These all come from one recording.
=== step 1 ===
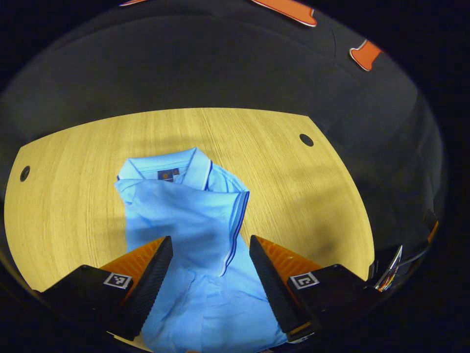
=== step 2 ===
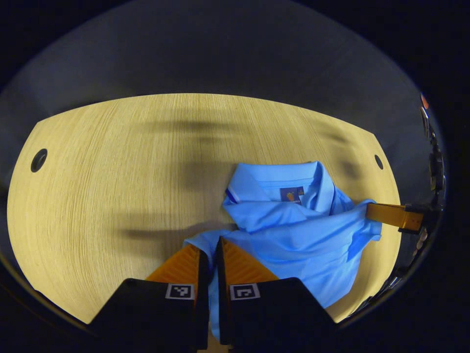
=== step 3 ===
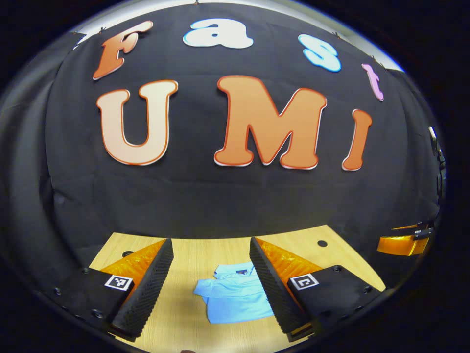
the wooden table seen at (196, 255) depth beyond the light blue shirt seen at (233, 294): 7 inches.
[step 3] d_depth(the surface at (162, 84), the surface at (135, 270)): 11 inches.
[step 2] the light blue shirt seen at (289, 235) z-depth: 6 inches.
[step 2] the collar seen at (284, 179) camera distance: 9 inches.
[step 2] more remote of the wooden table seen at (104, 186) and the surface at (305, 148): The surface at (305, 148).
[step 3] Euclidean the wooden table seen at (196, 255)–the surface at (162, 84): 27 inches.
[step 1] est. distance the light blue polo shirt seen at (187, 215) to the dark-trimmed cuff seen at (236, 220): 3 inches.
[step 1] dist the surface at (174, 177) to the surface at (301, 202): 11 inches.
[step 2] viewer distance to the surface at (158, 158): 8 inches.
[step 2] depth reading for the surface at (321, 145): 12 inches.
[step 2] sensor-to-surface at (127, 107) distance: 9 inches.
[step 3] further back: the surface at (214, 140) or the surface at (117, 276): The surface at (214, 140).
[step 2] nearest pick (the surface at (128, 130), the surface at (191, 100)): The surface at (128, 130).
